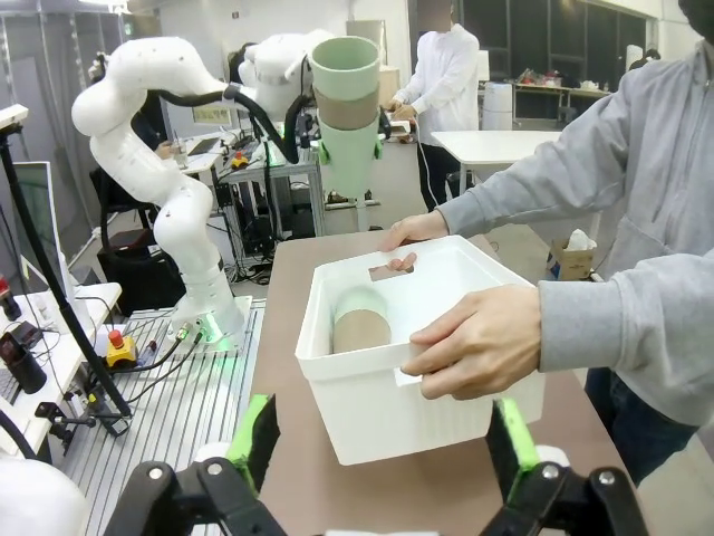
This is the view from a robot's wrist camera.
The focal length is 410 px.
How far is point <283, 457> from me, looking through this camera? Estimated at 60.0 centimeters.
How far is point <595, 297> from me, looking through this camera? Estimated at 28.6 centimeters.
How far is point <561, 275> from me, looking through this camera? Estimated at 198.3 centimeters.
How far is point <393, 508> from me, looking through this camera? Estimated at 48.9 centimeters.
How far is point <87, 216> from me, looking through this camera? Estimated at 335.7 centimeters.
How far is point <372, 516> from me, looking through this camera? Estimated at 48.6 centimeters.
